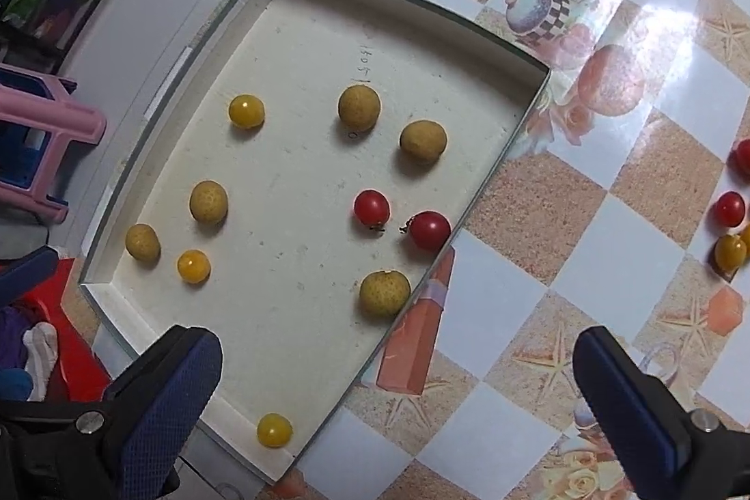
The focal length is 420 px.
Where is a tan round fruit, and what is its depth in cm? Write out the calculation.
Position in the image: (358, 104)
Edge pixels: (359, 85), (359, 131)
Size in pixels = 131 - 85 = 46 px
Physical size ≈ 2.7 cm
Distance = focal length · physical size / size in pixels = 420 · 2.7 / 46 = 24.7 cm
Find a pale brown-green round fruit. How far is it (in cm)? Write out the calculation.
Position in the image: (385, 289)
Edge pixels: (359, 294), (410, 294)
Size in pixels = 410 - 359 = 51 px
Physical size ≈ 2.7 cm
Distance = focal length · physical size / size in pixels = 420 · 2.7 / 51 = 22.2 cm
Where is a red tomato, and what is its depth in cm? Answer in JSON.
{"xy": [370, 206], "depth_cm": 22.9}
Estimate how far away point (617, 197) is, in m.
0.22
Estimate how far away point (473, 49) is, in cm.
23.7
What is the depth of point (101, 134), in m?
1.02
